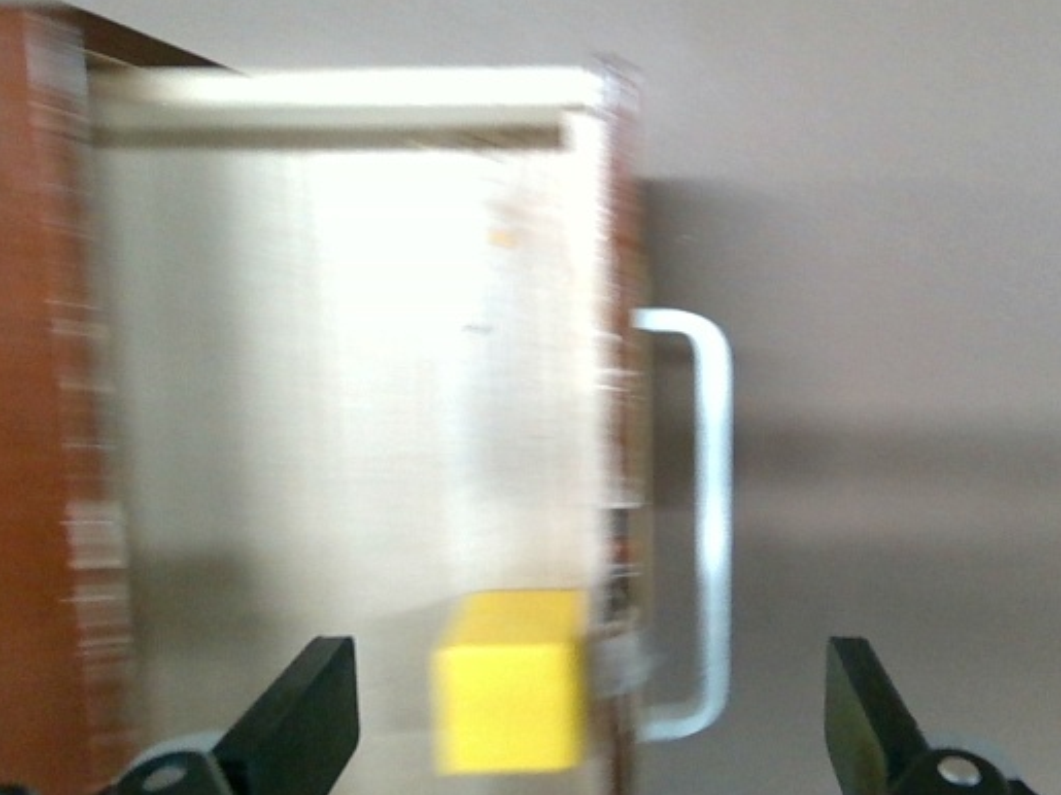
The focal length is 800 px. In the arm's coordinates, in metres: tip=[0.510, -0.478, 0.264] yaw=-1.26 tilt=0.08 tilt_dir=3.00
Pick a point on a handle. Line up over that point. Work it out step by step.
Handle: at (670, 721)
Where the gripper would land: (623, 491)
Offset right in the image: about 0.014 m
Offset up in the image: about -0.192 m
Image right, in the arm's axes = (cos(yaw), sin(yaw)) = (cos(-1.26), sin(-1.26)) = (0.306, -0.952)
Image up, in the arm's axes = (-sin(yaw), cos(yaw)) = (0.952, 0.306)
Move = offset right * image right + offset up * image up = 0.014 * (0.306, -0.952) + (-0.192) * (0.952, 0.306) = (-0.178, -0.072) m
Target = tip + move = (0.510, -0.478) + (-0.178, -0.072) = (0.332, -0.550) m
Distance to move = sqrt((-0.178)^2 + (-0.072)^2) = 0.192 m
Already lined up (within 0.02 m)? 0.192 >= 0.02, so no
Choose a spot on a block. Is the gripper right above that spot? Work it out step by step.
Block: at (509, 653)
Where the gripper would land: (623, 491)
Offset right in the image: about -0.042 m
Offset up in the image: about -0.062 m
Image right, in the arm's axes = (cos(yaw), sin(yaw)) = (cos(-1.26), sin(-1.26)) = (0.306, -0.952)
Image up, in the arm's axes = (-sin(yaw), cos(yaw)) = (0.952, 0.306)
Move = offset right * image right + offset up * image up = -0.042 * (0.306, -0.952) + (-0.062) * (0.952, 0.306) = (-0.072, 0.021) m
Target = tip + move = (0.510, -0.478) + (-0.072, 0.021) = (0.438, -0.457) m
Distance to move = sqrt((-0.072)^2 + 0.021^2) = 0.075 m
Lined up (within 0.02 m)? 0.075 >= 0.02, so no
